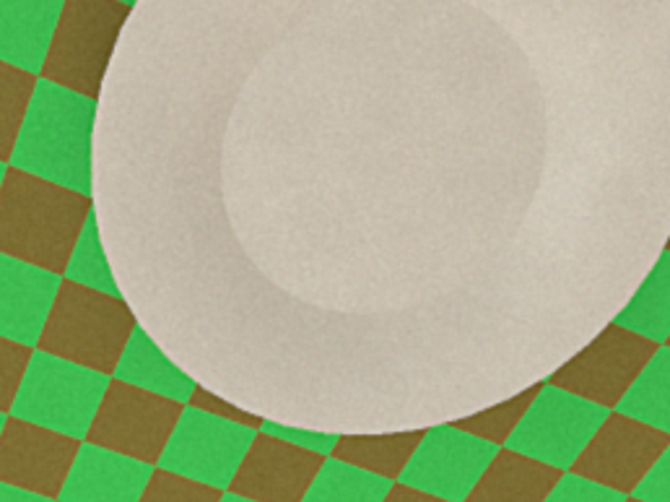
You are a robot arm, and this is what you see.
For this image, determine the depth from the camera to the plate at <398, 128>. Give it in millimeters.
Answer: Around 251 millimeters.
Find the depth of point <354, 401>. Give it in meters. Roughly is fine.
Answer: Approximately 0.27 meters.
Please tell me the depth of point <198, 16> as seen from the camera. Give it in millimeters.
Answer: 223 millimeters.
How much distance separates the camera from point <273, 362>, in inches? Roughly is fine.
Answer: It's 10 inches away.
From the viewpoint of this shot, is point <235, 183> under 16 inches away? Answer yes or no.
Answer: yes
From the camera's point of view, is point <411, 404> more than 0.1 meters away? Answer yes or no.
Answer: yes
